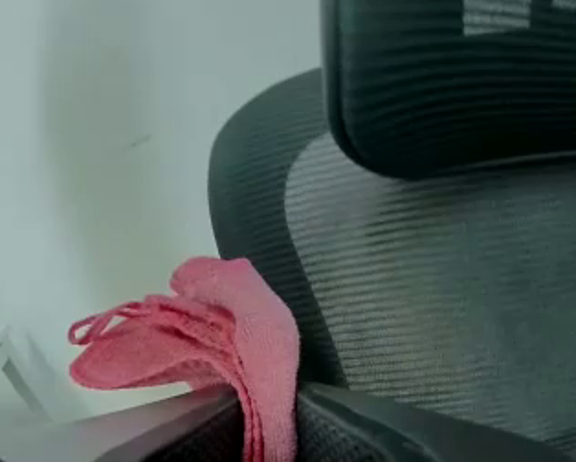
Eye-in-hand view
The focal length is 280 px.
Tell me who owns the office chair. Can't tell from the photo.
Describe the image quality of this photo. The photo is somewhat soft and low in detail, with a slight greenish tint.
is the camera less than 30 cm away from the spot at 321,151
Write 1 for yes and 0 for no. 1
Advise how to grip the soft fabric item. Pinch a fold and lift gently.
Depth comparison between the spot at 309,125 and the spot at 476,121: which is farther? spot at 309,125
What is the depth value of the cloth @ 224,371? I need it in centimetres. Digits only. 9.0
i need the depth for the spot at 235,428
I need it in centimetres. Digits only. 8.0
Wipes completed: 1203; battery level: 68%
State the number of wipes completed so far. 1203 wipes have been completed so far.
